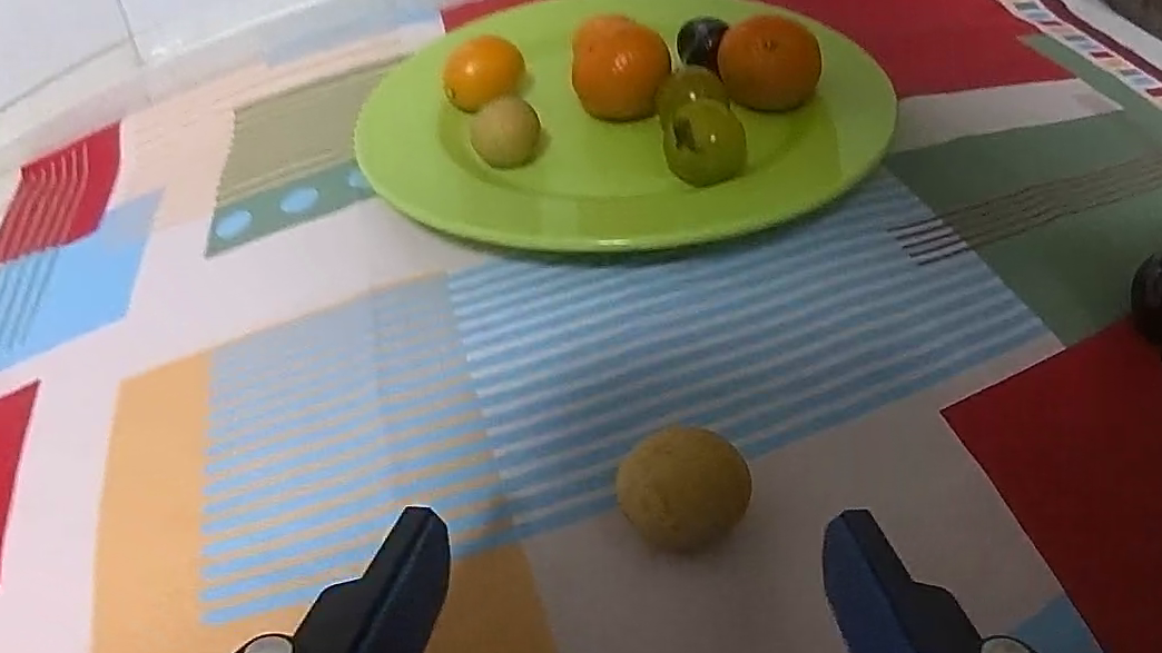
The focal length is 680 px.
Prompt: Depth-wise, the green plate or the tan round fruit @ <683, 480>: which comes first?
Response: The tan round fruit

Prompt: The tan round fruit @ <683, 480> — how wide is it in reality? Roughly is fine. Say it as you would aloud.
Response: Twenty-six millimetres

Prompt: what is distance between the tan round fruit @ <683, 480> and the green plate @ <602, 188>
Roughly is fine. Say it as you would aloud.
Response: One hundred twenty-eight millimetres

